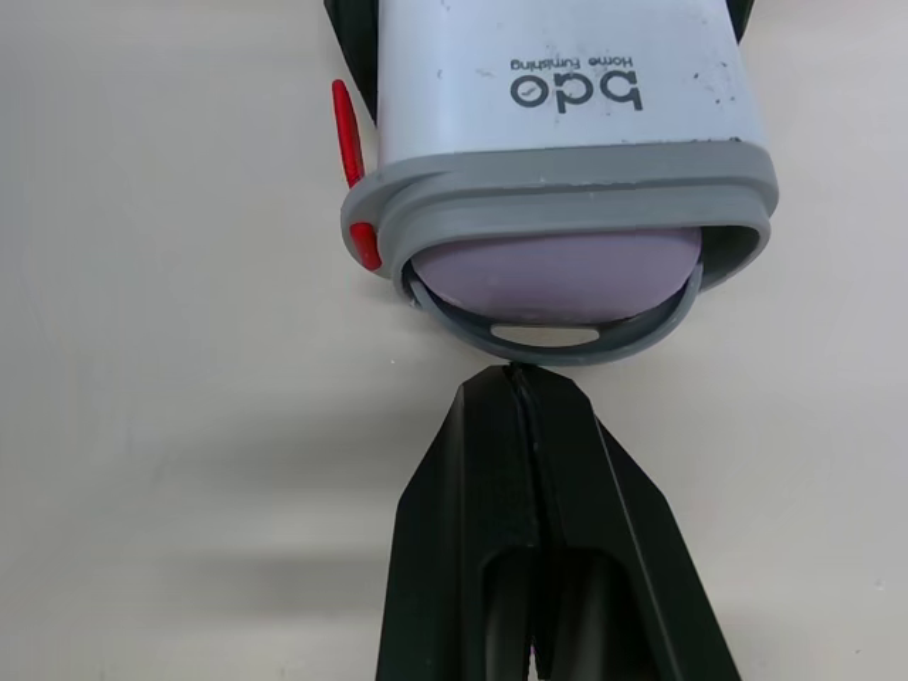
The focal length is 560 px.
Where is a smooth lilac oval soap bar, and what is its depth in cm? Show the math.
Pixel: (600, 277)
Opposite edges: (429, 288), (691, 272)
Span in pixels = sqrt((691 - 429)**2 + (288 - 272)**2) = 262 px
True span ~ 4.2 cm
Distance from the camera = focal length * true span / span in pixels = 560 * 4.2 / 262 = 9.0 cm
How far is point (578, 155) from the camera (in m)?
0.080
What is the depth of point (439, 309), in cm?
9.1
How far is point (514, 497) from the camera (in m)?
0.061
